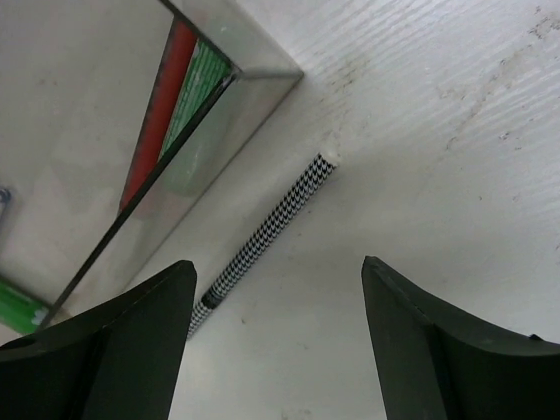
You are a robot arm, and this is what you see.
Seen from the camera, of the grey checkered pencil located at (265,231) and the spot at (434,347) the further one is the grey checkered pencil located at (265,231).
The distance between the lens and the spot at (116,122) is 18.8 cm.
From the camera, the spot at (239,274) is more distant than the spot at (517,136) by 5.0 cm.
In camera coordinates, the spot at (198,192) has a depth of 18.4 cm.
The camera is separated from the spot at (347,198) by 16.3 cm.
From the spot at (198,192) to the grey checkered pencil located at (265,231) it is 3.7 cm.
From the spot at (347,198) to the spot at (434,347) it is 9.5 cm.
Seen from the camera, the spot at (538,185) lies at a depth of 13.9 cm.
